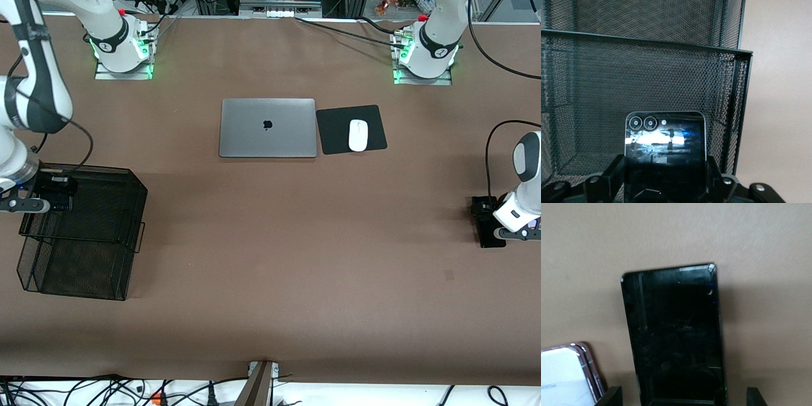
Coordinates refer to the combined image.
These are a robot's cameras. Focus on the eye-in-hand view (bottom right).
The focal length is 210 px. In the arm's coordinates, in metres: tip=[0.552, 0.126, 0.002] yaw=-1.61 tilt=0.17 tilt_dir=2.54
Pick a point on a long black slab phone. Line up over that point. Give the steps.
Long black slab phone: at (677, 353)
Going straight down, the gripper lands at: (684, 391)
Offset right in the image ≈ -0.003 m
Offset up in the image ≈ 0.034 m
Image right, in the arm's axes = (cos(yaw), sin(yaw)) = (cos(-1.61), sin(-1.61)) = (-0.039, -0.999)
Image up, in the arm's axes = (-sin(yaw), cos(yaw)) = (0.999, -0.039)
Move = offset right × image right + offset up × image up = -0.003 × (-0.039, -0.999) + 0.034 × (0.999, -0.039) = (0.034, 0.002) m
New position = tip + move = (0.552, 0.126) + (0.034, 0.002) = (0.586, 0.128) m
Distance to move = √(0.034² + 0.002²) = 0.034 m
Already lined up (within 0.02 m)? 0.034 ≥ 0.02, so no
